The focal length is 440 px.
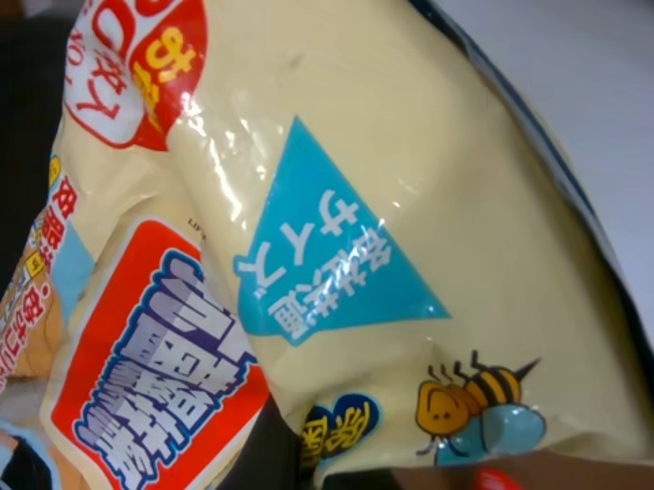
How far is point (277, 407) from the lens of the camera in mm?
79

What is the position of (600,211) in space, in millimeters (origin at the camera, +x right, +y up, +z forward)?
(341, 42, 558)

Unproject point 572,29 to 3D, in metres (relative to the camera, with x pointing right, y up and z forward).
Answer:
(0.231, 0.203, 0.419)

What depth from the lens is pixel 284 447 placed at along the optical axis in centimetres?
6.9

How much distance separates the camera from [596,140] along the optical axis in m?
0.493

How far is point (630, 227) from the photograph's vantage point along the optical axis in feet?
1.855

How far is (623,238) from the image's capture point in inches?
22.86

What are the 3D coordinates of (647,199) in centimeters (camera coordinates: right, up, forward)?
(37.9, 5.4, 52.8)

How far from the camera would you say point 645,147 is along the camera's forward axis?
48.3cm

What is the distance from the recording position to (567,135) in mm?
496

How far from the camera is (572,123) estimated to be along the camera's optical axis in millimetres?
485

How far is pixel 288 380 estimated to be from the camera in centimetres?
7.3
